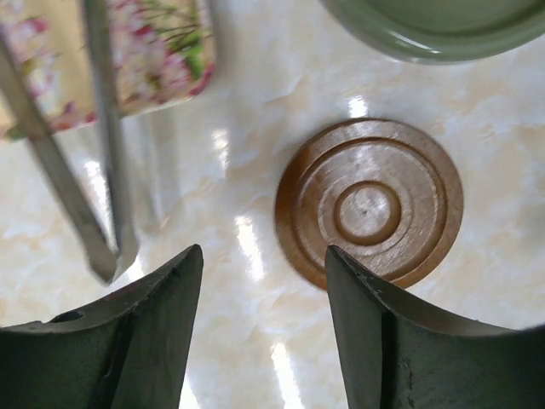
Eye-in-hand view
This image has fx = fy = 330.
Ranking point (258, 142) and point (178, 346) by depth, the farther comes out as point (258, 142).
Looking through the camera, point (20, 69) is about 18.1 cm away.
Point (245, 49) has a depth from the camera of 18.0 cm.
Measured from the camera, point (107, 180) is 16.9 cm away.
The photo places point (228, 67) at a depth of 18.3 cm.
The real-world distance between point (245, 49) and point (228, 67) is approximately 1.3 cm.
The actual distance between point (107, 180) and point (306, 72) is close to 12.0 cm.
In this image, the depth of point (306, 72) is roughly 18.2 cm.
